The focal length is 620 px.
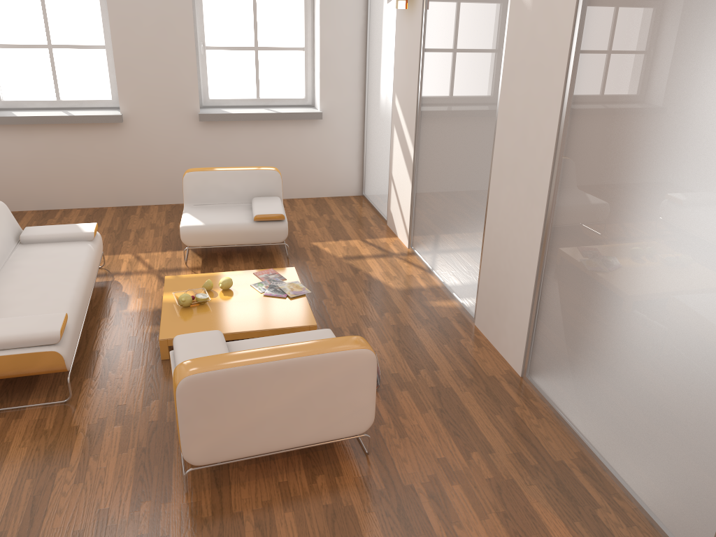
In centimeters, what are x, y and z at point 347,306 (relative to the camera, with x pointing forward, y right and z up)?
(469, -8, -29)

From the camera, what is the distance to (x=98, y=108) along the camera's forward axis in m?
6.71

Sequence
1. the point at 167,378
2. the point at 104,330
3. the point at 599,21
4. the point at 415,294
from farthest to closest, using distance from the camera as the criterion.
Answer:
1. the point at 415,294
2. the point at 104,330
3. the point at 167,378
4. the point at 599,21

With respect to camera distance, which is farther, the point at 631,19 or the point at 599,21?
the point at 599,21

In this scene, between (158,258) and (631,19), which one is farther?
(158,258)

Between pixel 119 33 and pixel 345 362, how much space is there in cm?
493

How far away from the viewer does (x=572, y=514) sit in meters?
2.80

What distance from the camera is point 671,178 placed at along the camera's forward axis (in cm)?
251

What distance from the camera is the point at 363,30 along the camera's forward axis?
673 cm

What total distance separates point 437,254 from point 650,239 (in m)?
2.57

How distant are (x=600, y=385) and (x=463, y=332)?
1.37 metres

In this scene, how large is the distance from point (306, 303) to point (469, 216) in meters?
1.33

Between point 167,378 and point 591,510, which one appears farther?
point 167,378

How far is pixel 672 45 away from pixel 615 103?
395 millimetres

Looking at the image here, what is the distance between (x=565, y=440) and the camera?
10.8 feet

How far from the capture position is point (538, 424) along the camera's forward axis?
3.41 metres

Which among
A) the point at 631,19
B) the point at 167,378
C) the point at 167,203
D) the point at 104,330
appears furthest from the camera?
the point at 167,203

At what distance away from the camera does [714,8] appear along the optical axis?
2.24 meters

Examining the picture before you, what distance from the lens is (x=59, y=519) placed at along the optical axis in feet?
8.86

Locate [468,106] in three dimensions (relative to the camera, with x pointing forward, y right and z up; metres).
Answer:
(4.35, 0.78, 1.13)

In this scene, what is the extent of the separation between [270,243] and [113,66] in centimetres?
289

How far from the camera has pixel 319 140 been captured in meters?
7.07

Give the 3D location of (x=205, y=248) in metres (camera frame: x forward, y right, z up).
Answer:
(5.72, -1.41, 0.18)
